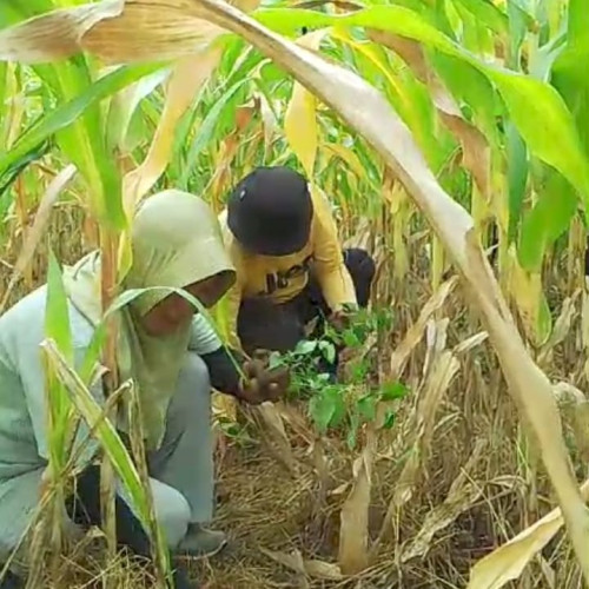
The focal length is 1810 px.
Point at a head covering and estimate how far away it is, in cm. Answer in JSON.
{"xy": [156, 263], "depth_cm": 363.1}
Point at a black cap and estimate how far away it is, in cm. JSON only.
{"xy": [271, 211], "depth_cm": 436.6}
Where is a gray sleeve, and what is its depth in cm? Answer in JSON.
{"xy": [203, 337], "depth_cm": 429.1}
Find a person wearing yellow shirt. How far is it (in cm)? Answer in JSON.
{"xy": [288, 263], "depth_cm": 476.5}
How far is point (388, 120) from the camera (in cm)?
256.1
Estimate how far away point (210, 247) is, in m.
3.69
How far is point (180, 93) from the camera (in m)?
3.11
